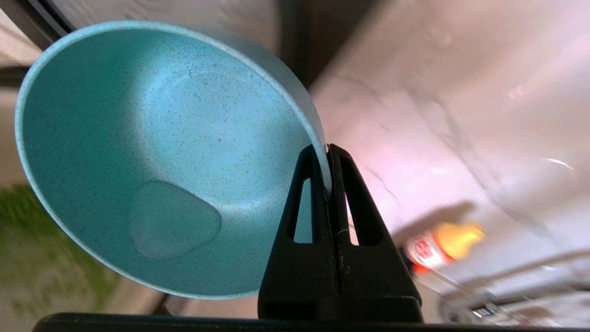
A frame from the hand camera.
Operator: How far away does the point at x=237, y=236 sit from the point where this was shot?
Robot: 18 centimeters
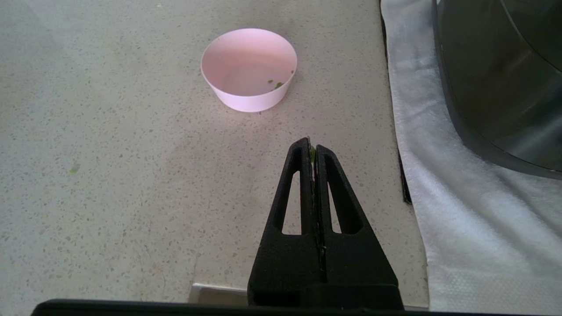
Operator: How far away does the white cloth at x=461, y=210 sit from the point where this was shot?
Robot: 30 centimeters
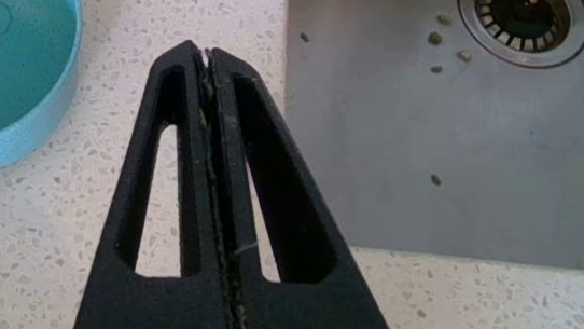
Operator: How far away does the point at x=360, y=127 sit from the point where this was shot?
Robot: 62 centimeters
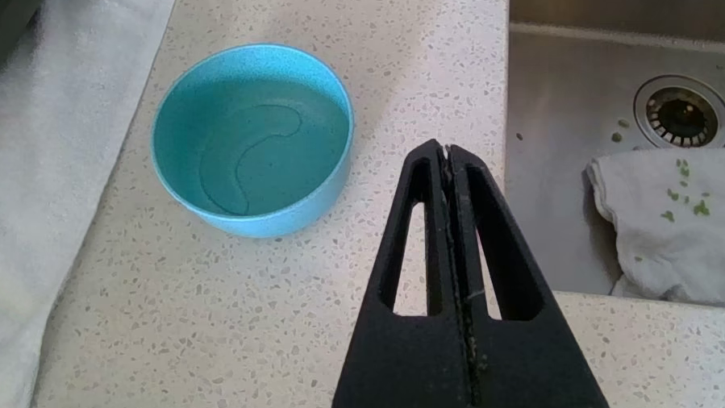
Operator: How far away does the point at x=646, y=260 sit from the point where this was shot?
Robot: 53 centimeters
